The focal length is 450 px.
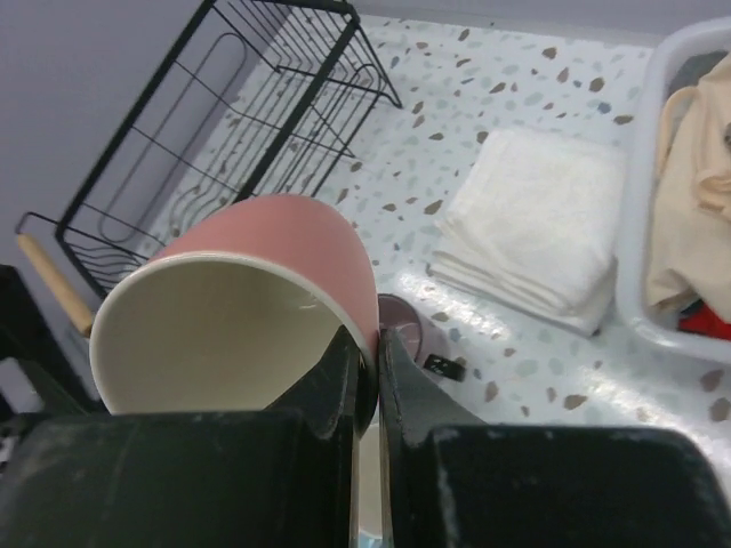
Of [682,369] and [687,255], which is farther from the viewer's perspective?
[682,369]

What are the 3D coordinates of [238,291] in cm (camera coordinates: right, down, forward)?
(-5.2, 0.4, 17.2)

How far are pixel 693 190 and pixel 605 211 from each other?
3.47 inches

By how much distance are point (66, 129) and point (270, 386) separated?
704 millimetres

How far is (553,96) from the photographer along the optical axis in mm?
507

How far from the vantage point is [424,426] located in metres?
0.071

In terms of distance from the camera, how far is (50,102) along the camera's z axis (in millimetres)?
639

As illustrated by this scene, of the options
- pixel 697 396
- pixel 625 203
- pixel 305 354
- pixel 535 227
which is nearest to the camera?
pixel 305 354

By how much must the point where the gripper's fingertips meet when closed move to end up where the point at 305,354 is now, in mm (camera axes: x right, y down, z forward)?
(-26, 11, 30)

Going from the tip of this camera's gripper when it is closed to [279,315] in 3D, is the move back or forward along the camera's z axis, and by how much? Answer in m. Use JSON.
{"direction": "forward", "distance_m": 0.034}

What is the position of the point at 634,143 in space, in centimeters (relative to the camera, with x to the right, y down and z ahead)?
(20.2, -10.7, 34.6)

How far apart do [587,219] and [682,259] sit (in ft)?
0.414

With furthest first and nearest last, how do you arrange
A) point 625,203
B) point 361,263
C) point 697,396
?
1. point 697,396
2. point 625,203
3. point 361,263

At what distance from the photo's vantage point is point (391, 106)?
618mm

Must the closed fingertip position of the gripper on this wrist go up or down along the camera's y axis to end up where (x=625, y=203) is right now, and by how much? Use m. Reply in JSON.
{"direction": "up", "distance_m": 0.076}

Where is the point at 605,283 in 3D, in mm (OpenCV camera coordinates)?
(205, 2, 396)

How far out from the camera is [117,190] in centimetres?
75.1

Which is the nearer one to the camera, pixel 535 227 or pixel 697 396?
pixel 697 396

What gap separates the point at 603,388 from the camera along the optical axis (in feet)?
1.284

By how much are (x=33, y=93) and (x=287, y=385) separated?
701mm

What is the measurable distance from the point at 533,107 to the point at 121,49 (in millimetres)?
607

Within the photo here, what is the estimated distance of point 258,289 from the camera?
180mm

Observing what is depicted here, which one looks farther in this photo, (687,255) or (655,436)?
(687,255)

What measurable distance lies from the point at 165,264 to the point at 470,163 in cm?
47.0

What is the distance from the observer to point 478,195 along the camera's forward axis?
1.571 ft

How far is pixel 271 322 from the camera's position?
0.181 meters

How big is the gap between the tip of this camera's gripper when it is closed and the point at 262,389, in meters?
0.051
